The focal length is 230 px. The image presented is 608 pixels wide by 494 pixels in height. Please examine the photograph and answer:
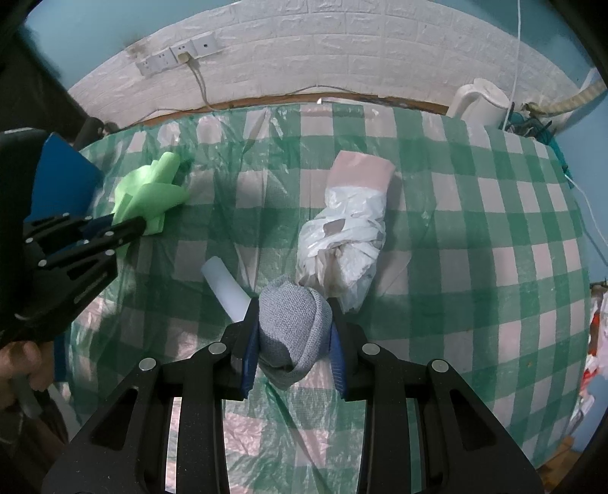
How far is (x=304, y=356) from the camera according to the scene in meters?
0.089

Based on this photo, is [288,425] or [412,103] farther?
[412,103]

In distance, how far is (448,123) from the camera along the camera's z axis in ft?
0.565

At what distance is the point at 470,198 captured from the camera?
166 millimetres

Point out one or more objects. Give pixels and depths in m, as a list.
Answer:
- rolled grey knitted sock (293, 323): 0.093 m
- short white foam tube (224, 285): 0.170 m

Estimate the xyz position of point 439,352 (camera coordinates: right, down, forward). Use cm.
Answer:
(11.1, 8.1, 14.0)

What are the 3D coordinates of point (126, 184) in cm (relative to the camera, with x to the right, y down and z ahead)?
(-17.2, -6.3, 19.2)

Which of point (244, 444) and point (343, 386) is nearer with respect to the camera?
point (343, 386)

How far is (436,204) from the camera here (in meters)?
0.171

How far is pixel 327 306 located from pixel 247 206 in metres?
0.121

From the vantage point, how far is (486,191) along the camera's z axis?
164mm

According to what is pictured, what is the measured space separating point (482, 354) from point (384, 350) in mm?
143

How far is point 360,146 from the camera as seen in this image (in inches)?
7.41

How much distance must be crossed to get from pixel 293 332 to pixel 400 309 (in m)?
0.103

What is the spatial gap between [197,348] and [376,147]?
22.7 cm

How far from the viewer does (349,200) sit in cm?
14.7

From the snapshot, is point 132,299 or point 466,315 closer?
point 466,315

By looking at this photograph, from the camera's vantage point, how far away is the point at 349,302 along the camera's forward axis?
0.132m
